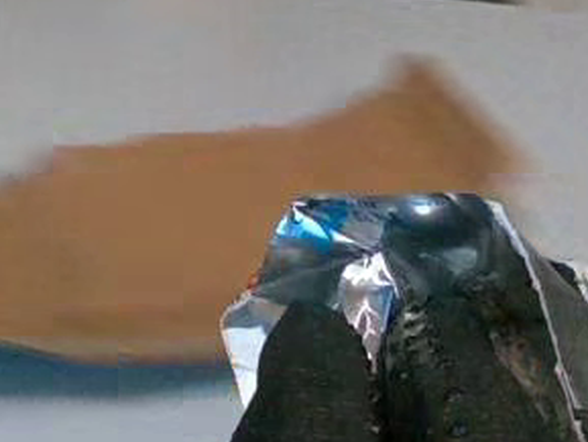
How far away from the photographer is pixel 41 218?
0.297 meters

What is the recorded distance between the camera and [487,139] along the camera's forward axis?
301mm

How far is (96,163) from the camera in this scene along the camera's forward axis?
1.074ft

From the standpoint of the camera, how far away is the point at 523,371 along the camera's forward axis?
10.2 centimetres

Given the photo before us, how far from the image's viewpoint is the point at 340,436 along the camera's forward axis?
6.5 centimetres

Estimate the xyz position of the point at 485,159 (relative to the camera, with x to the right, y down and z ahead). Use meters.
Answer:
(0.069, -0.022, 0.299)

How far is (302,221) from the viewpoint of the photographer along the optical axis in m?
0.117

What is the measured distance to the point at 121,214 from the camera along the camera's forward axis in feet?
0.993

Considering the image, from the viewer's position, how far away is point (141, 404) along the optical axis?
229mm

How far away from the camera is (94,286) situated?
26.7 centimetres

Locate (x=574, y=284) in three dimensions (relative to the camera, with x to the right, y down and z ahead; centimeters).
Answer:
(3.7, 0.8, 10.8)

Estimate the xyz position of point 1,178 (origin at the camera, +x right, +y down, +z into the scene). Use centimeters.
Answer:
(-11.9, -1.7, 33.7)
